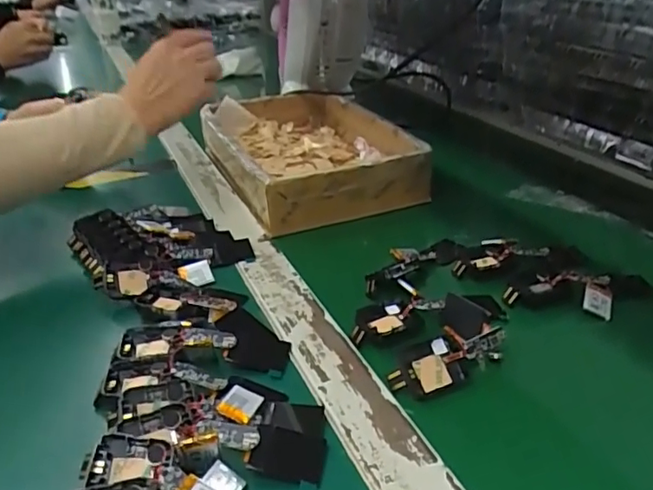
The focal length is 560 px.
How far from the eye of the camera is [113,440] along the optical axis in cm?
28.0

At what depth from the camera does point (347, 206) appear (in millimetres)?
540

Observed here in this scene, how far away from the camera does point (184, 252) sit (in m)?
0.462

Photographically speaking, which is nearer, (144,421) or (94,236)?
(144,421)

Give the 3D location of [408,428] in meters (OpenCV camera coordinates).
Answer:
(0.045, 0.101, 0.310)

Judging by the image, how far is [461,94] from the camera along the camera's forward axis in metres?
0.873

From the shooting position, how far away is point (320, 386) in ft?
1.111

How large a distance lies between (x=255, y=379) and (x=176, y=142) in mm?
476

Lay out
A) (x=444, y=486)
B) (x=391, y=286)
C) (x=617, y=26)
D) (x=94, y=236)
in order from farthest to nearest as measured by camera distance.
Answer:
(x=617, y=26)
(x=94, y=236)
(x=391, y=286)
(x=444, y=486)

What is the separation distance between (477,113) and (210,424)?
0.685 m

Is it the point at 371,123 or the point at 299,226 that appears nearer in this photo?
the point at 299,226

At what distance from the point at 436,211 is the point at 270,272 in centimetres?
20.5

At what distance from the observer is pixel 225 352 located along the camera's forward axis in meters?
0.356

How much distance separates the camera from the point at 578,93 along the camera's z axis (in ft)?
2.287

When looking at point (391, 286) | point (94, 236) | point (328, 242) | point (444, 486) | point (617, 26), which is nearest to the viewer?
point (444, 486)

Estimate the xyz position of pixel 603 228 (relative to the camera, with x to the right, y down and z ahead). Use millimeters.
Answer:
(274, -17, 558)

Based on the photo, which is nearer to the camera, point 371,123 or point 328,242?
point 328,242

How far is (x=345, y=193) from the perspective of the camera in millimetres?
532

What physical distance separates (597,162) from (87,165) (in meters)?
0.553

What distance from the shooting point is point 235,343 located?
0.360m

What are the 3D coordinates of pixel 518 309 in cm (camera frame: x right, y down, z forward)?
(14.1, 4.7, 41.4)

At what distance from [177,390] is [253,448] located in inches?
2.38

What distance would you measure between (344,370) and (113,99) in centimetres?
34.6
